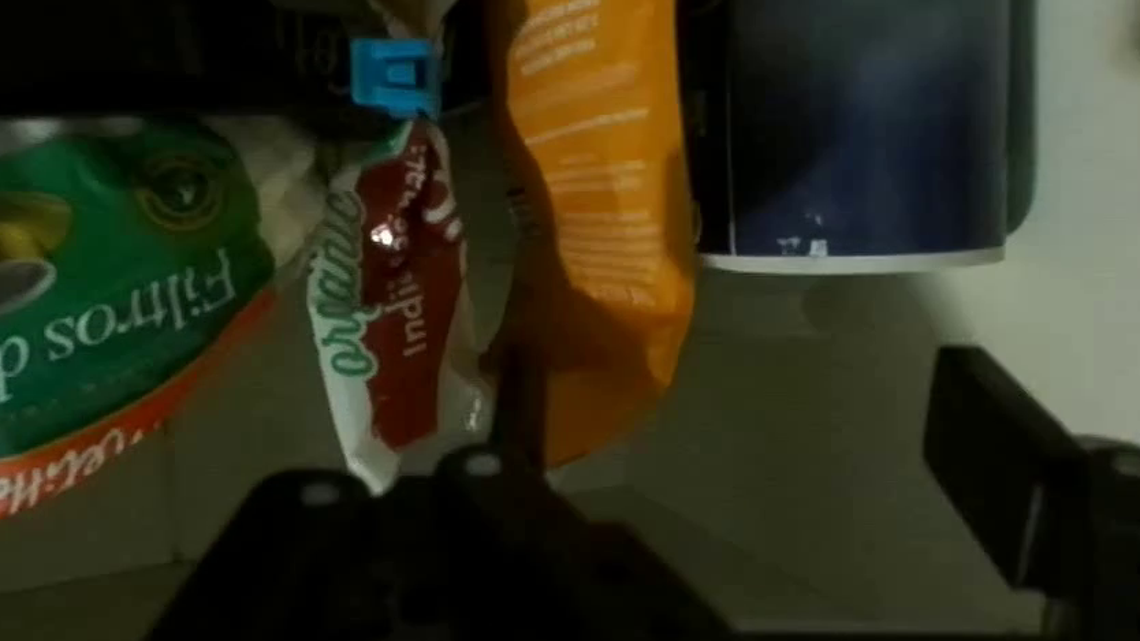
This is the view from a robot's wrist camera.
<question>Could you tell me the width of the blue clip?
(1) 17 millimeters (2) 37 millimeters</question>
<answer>1</answer>
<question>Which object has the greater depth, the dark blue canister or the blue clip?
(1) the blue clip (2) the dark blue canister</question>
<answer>2</answer>
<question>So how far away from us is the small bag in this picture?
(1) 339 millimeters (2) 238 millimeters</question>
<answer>2</answer>
